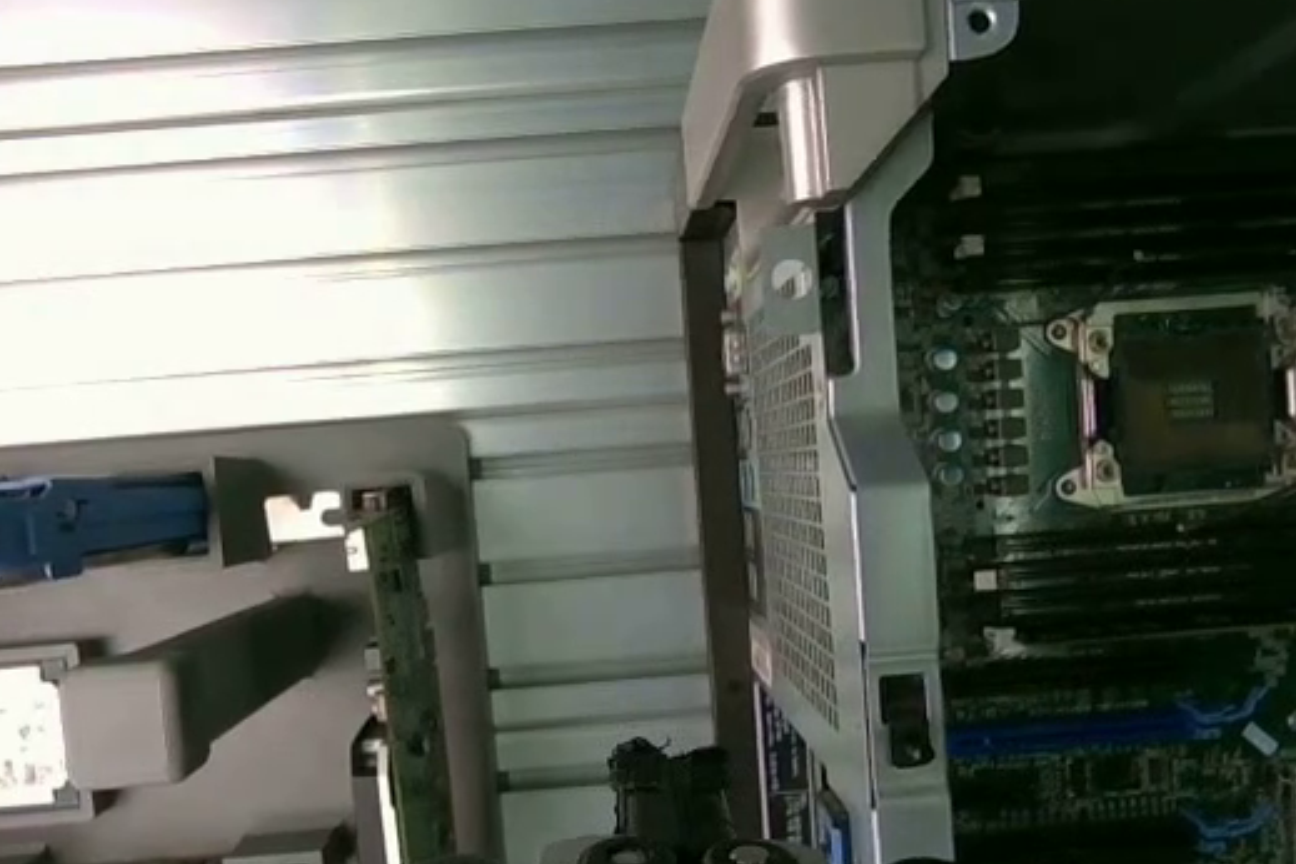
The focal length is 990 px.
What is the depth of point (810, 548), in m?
0.25
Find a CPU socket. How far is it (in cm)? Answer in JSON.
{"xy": [1192, 385], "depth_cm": 35.3}
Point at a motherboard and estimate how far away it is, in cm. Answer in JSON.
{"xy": [1157, 343], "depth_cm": 35.3}
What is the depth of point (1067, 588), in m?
0.35
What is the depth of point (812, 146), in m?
0.21
